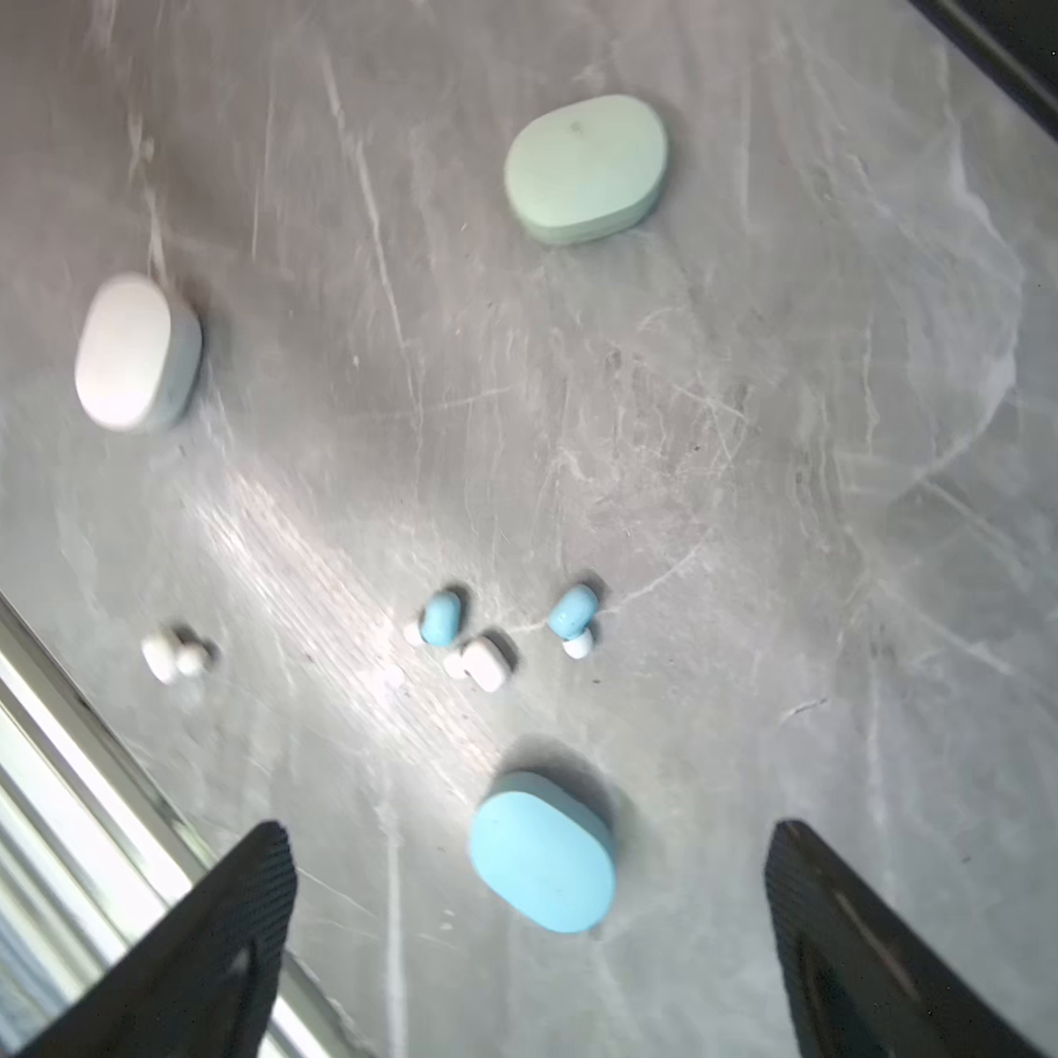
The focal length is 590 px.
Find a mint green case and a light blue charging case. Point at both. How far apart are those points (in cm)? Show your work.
Mint green case: at (586, 160), depth: about 21.6 cm
Light blue charging case: at (540, 846), depth: about 22.5 cm
Offset in the image plane: about 23.9 cm
Depth offset = 22.5 - 21.6 = 0.9 cm
Total distance = sqrt(offset in the image plane^2 + depth offset^2) = sqrt(23.9^2 + 0.9^2) = 23.9 cm
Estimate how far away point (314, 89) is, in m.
0.26
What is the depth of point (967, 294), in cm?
22.1
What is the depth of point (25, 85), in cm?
28.1
